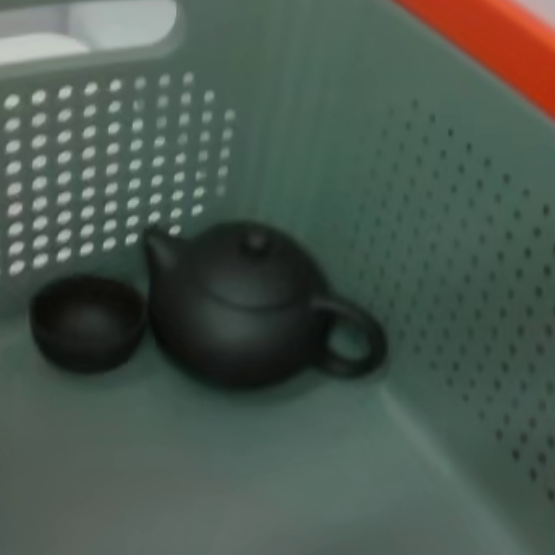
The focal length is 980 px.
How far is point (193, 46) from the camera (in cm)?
39.3
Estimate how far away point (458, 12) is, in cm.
35.3
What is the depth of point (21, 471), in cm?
38.2
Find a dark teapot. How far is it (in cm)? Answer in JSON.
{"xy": [245, 311], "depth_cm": 41.8}
